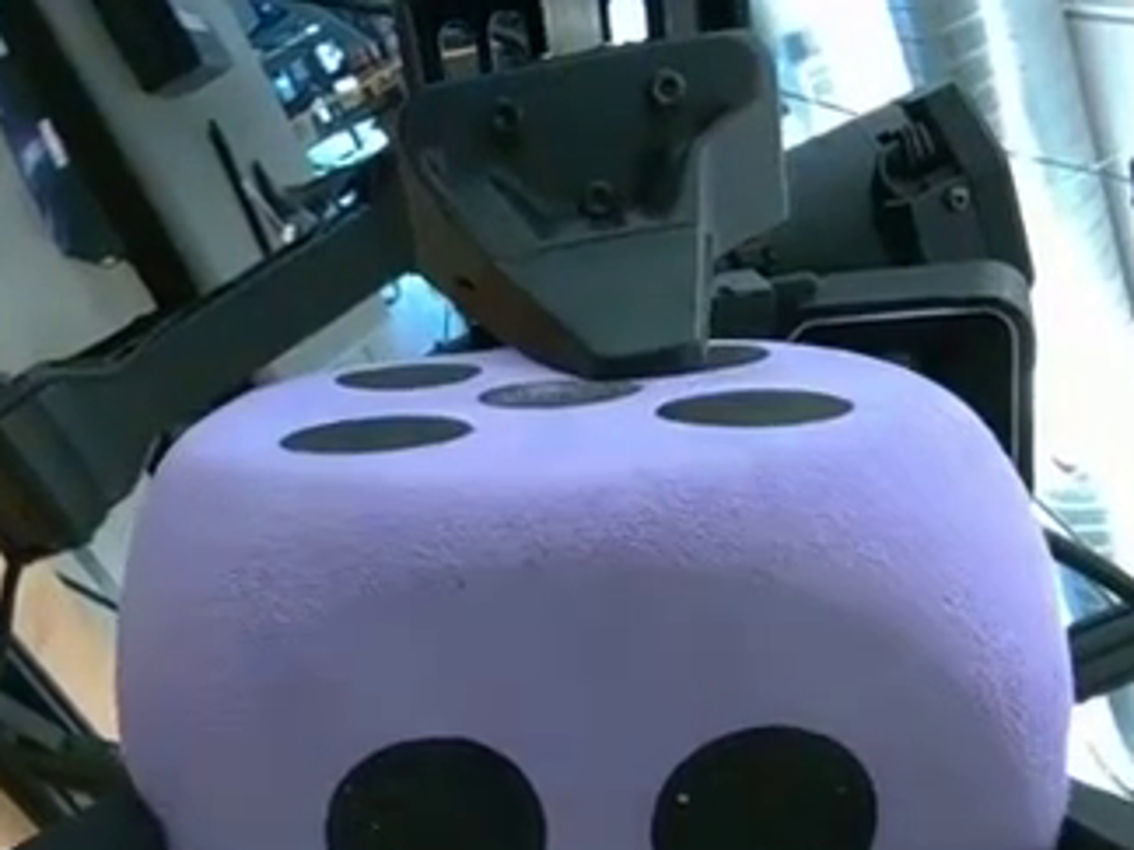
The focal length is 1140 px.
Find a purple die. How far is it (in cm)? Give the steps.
Location: (600, 673)
Edge pixels: (138, 778), (1062, 778)
Apparent span = 1062 - 138 = 924 px
True span ≈ 6.8 cm
Depth = focal length · true span / apparent span = 1140 · 6.8 / 924 = 8.4 cm
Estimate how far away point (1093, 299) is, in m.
4.067
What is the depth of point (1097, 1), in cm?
366.4
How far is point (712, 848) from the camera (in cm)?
8.2
